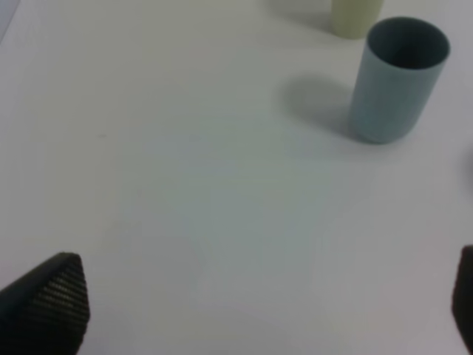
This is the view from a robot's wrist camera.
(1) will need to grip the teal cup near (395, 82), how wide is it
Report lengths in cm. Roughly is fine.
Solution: 7 centimetres.
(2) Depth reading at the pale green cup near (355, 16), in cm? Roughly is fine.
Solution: 52 centimetres.
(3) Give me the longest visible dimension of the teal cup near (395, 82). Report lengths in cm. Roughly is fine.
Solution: 12 centimetres.
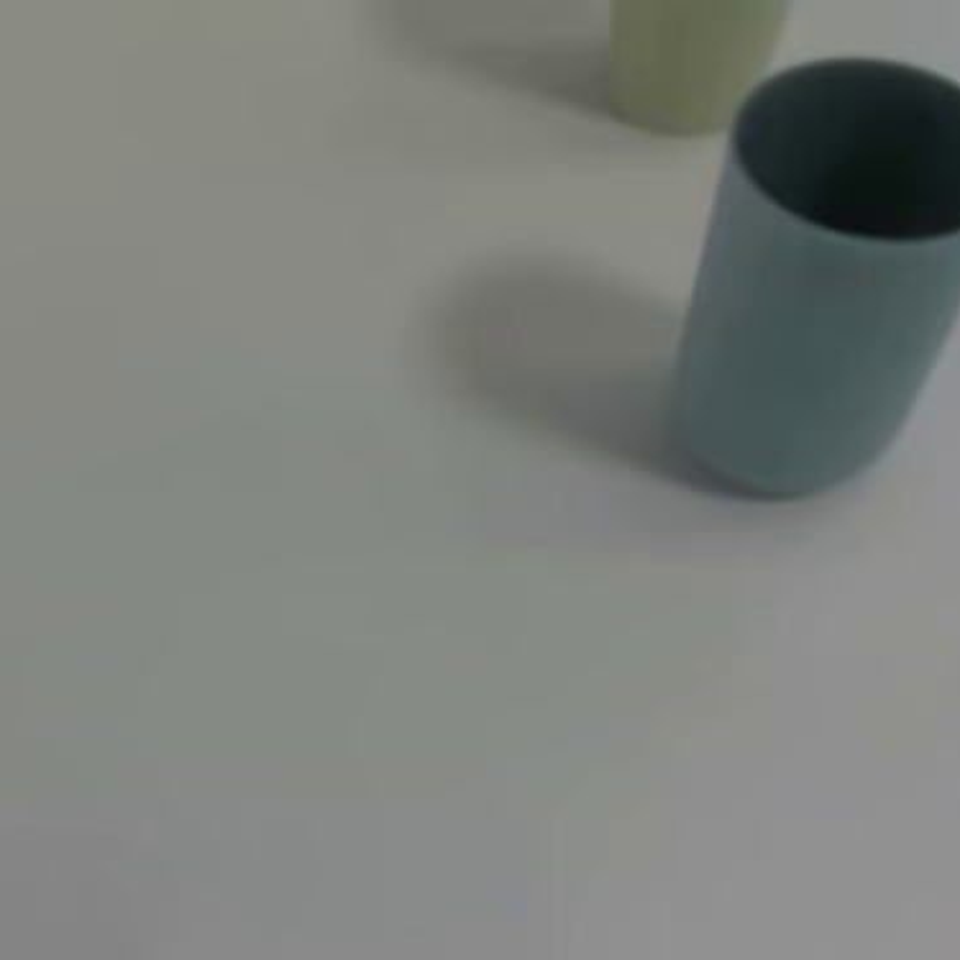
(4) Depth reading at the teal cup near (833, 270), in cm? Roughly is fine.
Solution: 38 centimetres.
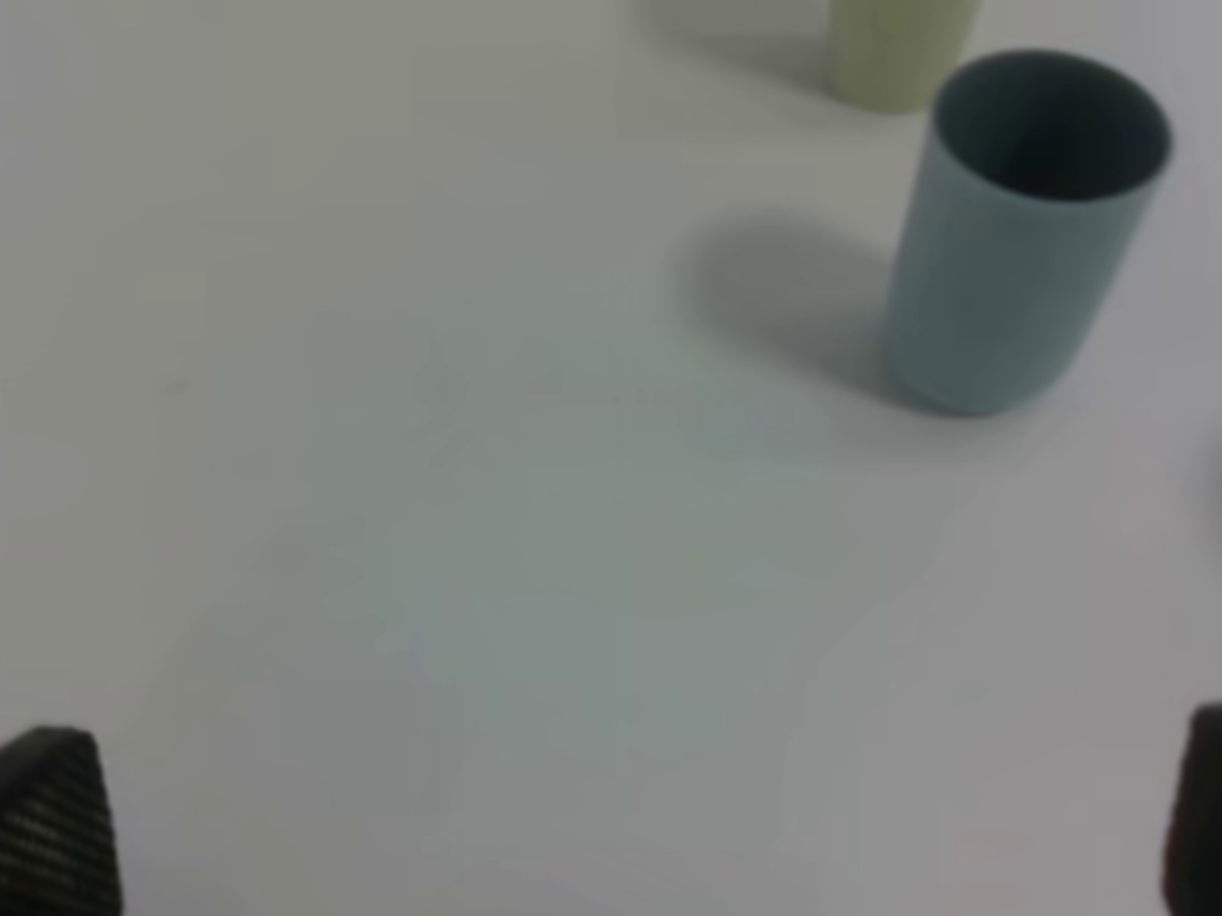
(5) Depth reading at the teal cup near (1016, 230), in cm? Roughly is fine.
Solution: 38 centimetres.
